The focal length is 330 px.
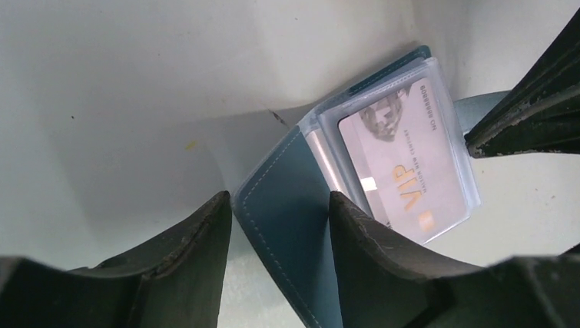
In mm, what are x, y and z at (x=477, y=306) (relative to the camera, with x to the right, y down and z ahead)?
(24, 18, 43)

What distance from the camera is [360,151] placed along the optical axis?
0.165 meters

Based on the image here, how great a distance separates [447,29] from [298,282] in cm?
17.0

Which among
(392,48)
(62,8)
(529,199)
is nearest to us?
(62,8)

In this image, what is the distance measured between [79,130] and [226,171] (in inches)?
2.38

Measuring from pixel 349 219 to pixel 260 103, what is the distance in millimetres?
73

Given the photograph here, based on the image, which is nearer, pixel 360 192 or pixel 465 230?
pixel 360 192

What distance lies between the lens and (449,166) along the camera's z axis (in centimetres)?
18.2

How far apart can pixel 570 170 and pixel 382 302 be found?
29.3 cm

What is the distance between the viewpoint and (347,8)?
0.549 feet

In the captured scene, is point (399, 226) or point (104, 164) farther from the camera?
point (399, 226)

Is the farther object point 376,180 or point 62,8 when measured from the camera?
point 376,180

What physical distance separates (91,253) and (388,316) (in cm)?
11.9

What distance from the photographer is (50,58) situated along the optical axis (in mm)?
118

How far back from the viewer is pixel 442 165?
0.181 metres

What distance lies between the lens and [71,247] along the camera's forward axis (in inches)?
5.04

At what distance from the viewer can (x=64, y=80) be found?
120 millimetres

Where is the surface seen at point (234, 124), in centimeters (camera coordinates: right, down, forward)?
(-2.5, -1.8, 15.0)

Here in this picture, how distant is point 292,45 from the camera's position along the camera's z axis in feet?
0.516

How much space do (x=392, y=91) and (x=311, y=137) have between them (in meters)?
0.047

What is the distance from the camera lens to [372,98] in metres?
0.164

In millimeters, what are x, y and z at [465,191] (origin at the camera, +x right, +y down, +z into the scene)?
(101, 16, 192)

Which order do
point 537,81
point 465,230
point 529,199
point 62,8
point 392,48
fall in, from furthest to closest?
point 529,199
point 465,230
point 392,48
point 537,81
point 62,8
